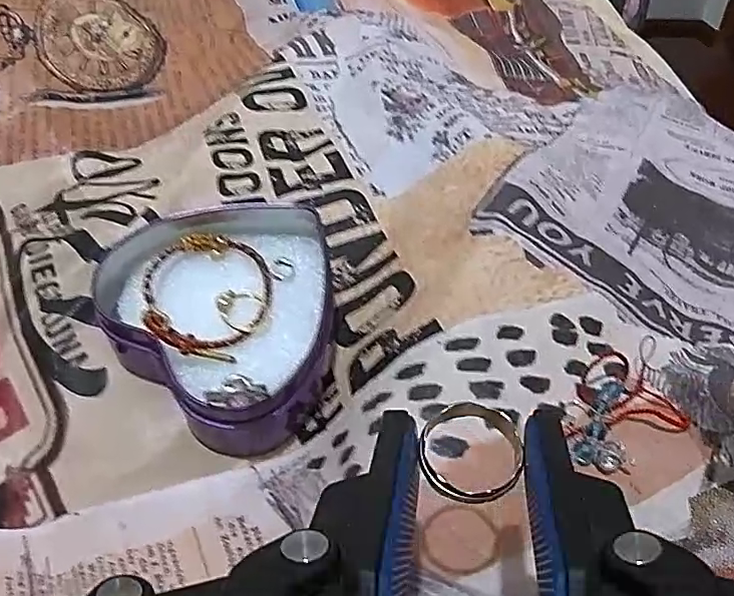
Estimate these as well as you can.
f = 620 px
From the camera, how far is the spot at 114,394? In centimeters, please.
About 23.9 centimeters
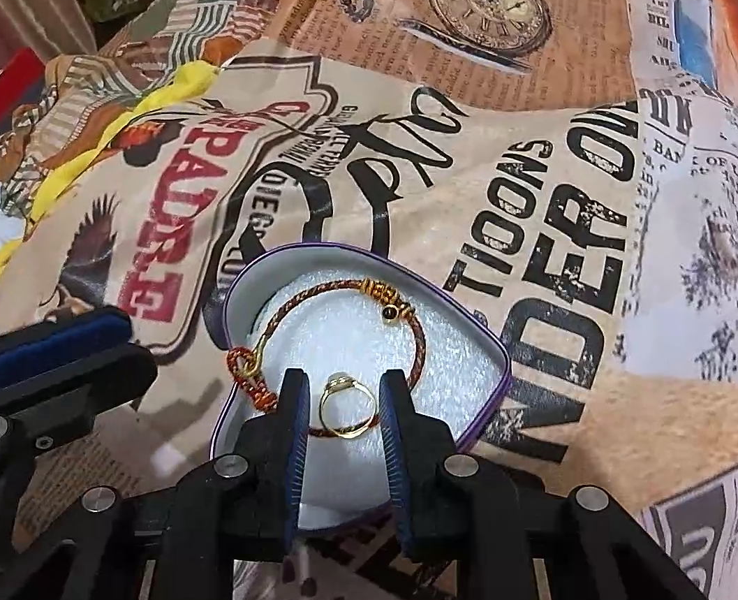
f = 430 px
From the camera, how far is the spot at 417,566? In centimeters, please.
About 11.5 centimeters
